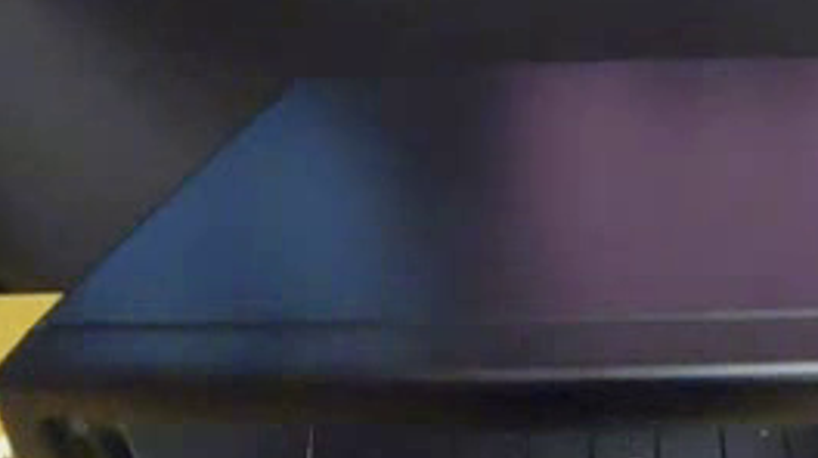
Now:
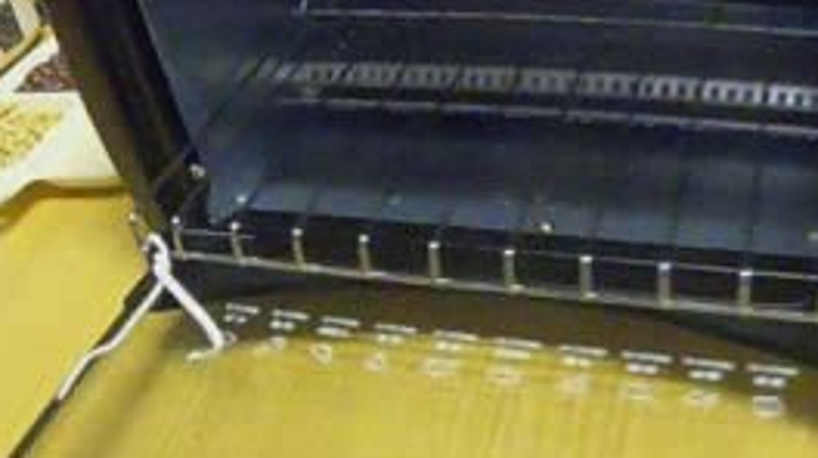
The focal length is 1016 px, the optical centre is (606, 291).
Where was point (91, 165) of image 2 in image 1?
out of view
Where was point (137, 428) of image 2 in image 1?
out of view
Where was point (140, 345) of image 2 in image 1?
out of view
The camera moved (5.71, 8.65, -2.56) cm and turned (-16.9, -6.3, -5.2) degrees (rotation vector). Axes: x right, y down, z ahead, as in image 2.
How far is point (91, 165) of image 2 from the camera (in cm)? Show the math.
In image 1: out of view, so can't triangulate
Depth: about 42.4 cm
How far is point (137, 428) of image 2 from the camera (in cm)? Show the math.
In image 1: out of view, so can't triangulate
Depth: about 33.2 cm
